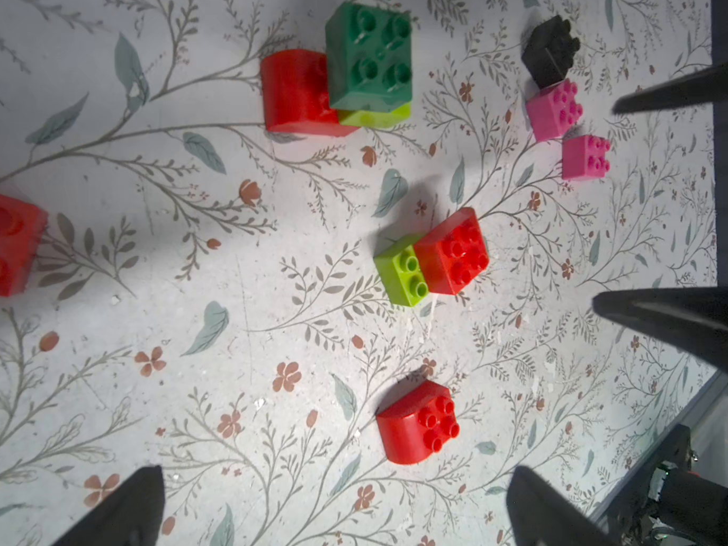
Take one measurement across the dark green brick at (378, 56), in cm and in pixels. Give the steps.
Physical span ≈ 3.5 cm
Edges: (327, 58), (410, 56)
Span in pixels = √((410 - 327)² + (58 - 56)²) = 83 px
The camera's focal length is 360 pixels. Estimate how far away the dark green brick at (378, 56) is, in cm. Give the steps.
Depth = focal length × physical span / span in pixels = 360 × 3.5 / 83 = 15.2 cm
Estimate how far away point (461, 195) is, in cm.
25.5
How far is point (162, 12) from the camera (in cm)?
15.8
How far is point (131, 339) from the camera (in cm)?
15.9
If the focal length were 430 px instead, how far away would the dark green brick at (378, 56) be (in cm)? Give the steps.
Depth = focal length × physical span / span in pixels = 430 × 3.5 / 83 = 18.1 cm
